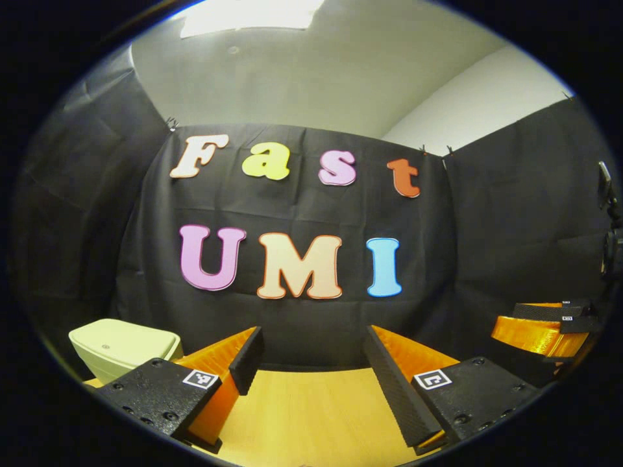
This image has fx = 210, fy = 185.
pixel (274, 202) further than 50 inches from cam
no
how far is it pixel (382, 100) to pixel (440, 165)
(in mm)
1228 millimeters
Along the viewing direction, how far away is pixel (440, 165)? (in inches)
37.6 inches
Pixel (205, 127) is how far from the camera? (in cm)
91.0 centimeters
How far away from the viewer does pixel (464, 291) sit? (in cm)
68.4 centimeters
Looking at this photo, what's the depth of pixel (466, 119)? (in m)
0.869 meters
